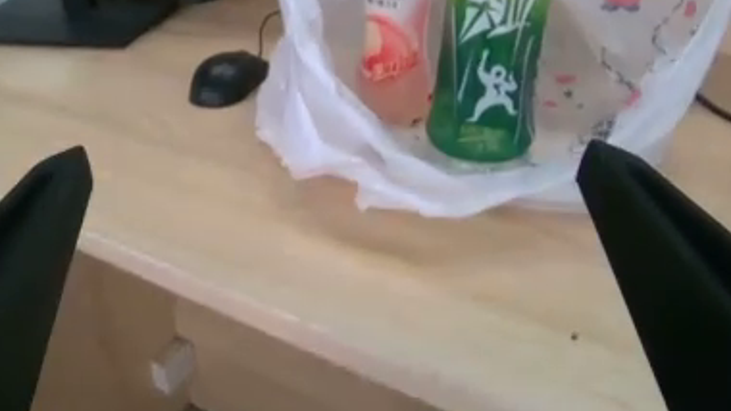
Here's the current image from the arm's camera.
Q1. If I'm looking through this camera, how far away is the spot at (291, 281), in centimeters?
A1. About 35.6 centimeters from the camera.

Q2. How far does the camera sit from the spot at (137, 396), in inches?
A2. Around 50.8 inches.

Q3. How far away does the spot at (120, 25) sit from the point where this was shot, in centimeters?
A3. It's about 70.6 centimeters away.

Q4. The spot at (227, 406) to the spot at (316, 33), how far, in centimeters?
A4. About 116.6 centimeters.

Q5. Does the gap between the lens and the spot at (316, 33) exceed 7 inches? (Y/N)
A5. Y

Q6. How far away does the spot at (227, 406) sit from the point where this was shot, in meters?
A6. Maybe 1.418 meters.

